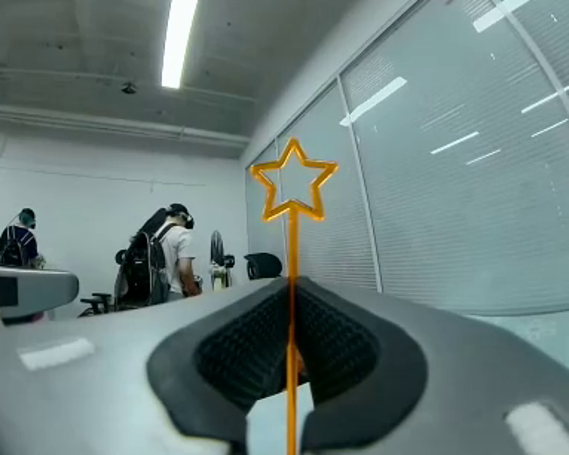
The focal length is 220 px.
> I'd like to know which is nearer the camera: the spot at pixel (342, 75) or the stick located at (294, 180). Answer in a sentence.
That would be the spot at pixel (342, 75).
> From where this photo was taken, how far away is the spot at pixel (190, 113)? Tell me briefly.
About 3.12 m.
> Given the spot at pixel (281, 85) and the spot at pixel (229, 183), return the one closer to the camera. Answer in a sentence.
I'd say the spot at pixel (281, 85).
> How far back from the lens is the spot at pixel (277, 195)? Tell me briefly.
2.44 m, roughly.
